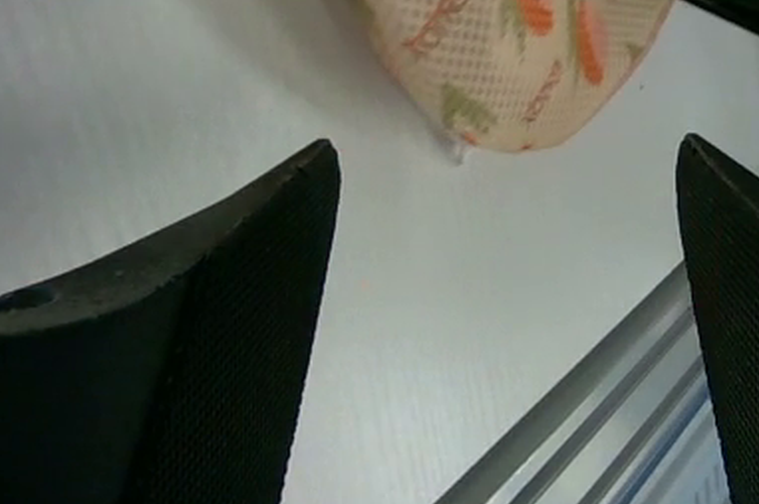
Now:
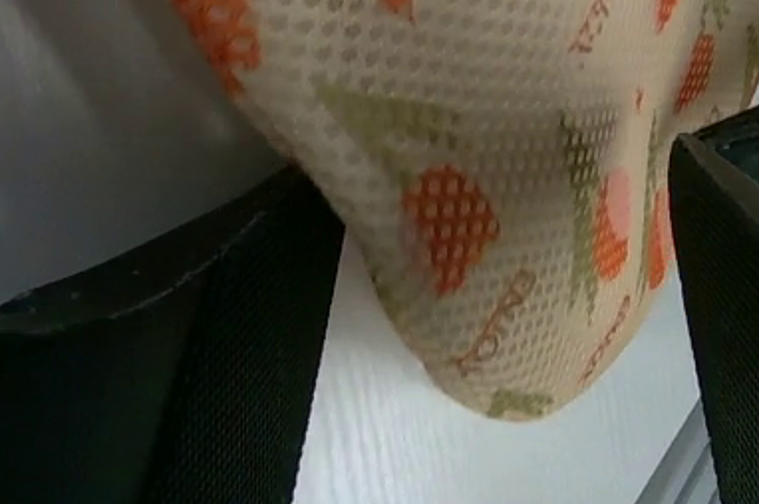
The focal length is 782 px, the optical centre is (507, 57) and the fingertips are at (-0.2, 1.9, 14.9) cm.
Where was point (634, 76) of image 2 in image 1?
out of view
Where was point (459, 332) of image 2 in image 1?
[409, 15]
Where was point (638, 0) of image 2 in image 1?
out of view
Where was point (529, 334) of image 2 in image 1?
[467, 43]
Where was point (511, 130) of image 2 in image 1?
out of view
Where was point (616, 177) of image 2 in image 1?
out of view
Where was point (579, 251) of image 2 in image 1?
out of view
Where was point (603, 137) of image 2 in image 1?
out of view
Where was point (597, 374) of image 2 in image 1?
[541, 131]
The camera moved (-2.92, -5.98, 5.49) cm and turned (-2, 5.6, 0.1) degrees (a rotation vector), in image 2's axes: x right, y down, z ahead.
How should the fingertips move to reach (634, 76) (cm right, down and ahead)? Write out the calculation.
Same point in image 1: out of view, so can't triangulate
Depth ≈ 15.3 cm
Right of the camera = (x − centre x) × depth / focal length = (634 − 507) × 15.3 / 782 = 2.5 cm
Down from the camera = (y − centre y) × depth / focal length = (76 − 57) × 15.3 / 782 = 0.4 cm
From the fingertips = (right, down, depth) − fingertips = (2.5, 0.4, 15.3) − (-0.2, 1.9, 14.9) = (2.7, -1.5, 0.4) cm
Would the fingertips close on that exact spot? maybe
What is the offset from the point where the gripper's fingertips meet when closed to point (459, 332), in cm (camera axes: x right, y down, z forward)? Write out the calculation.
Same point in image 1: (409, 15)
Lens distortion: small
Without the rotation = (409, 15) rotated by (2, -5.6, -0.1) degrees = (330, -13)
Parallax in y = -13 − 332 = -345 px
Pixels from centre = -13 − 57 = -70 px
Depth = (focal length × move down − pixels from centre × move ahead) / parallax = (782 × (-5.98) − (-70) × 5.49) / (-345) = (-4676.36 − (-384.3)) / (-345) = -4292.06 / (-345) = 12.4 cm
Right of the camera = (x − centre x) × depth / focal length = (459 − 507) × 12.4 / 782 = -0.8 cm
Down from the camera = (y − centre y) × depth / focal length = (332 − 57) × 12.4 / 782 = 4.4 cm
From the fingertips = (right, down, depth) − fingertips = (-0.8, 4.4, 12.4) − (-0.2, 1.9, 14.9) = (-0.6, 2.5, -2.5) cm
Would the fingertips close on that exact spot? maybe
